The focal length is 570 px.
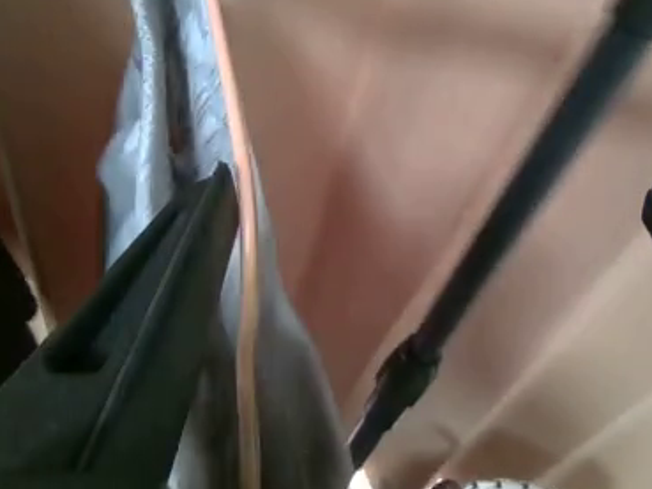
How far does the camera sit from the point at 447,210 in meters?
0.43

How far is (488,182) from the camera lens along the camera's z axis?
1.296ft

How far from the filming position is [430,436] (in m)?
0.75

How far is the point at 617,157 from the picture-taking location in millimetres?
365
